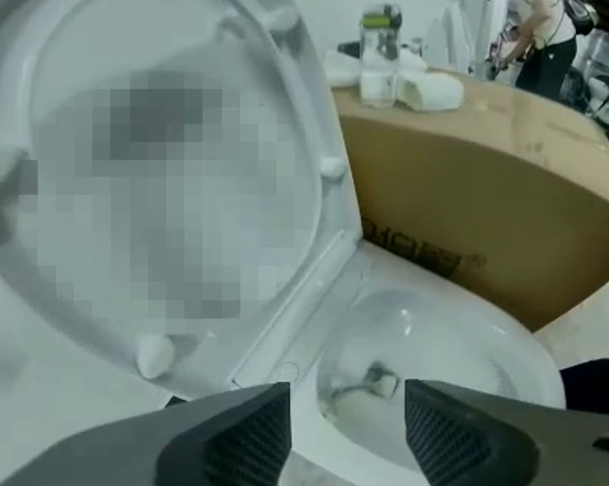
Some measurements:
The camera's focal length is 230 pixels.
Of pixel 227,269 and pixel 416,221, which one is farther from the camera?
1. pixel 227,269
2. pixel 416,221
2
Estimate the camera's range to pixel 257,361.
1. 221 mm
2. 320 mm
2
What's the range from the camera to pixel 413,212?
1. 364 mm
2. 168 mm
1
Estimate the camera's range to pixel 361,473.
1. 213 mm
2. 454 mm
1
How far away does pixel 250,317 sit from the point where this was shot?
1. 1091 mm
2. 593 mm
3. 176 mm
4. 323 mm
4
